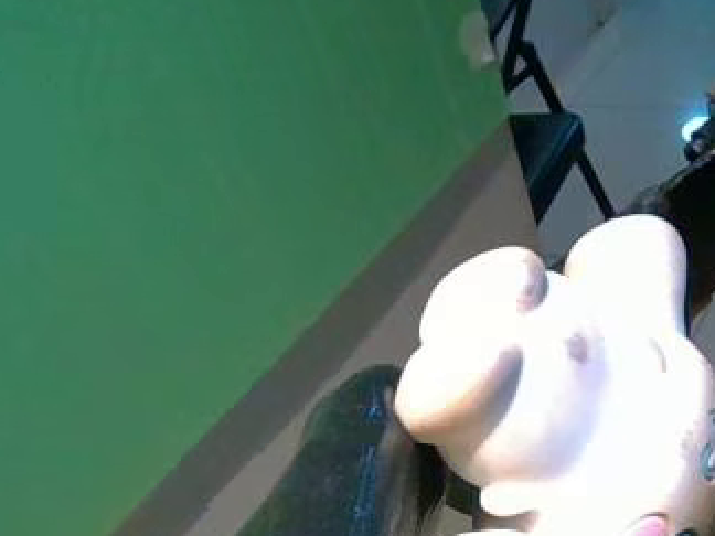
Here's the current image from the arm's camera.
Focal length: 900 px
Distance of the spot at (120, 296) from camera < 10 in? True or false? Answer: false
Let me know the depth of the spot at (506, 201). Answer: 34.7 in
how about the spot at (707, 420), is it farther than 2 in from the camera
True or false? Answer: true
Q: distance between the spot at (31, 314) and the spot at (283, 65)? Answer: 9.2 in
